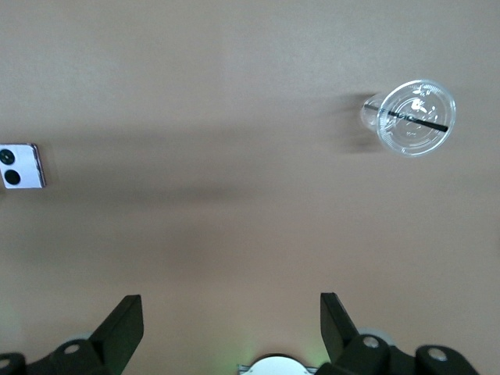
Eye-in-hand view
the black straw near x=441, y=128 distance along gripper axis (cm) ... 19.1
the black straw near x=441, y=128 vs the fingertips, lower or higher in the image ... higher
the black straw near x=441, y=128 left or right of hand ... right
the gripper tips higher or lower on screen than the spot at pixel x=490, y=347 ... higher
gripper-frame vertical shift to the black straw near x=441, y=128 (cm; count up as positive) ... 10.7
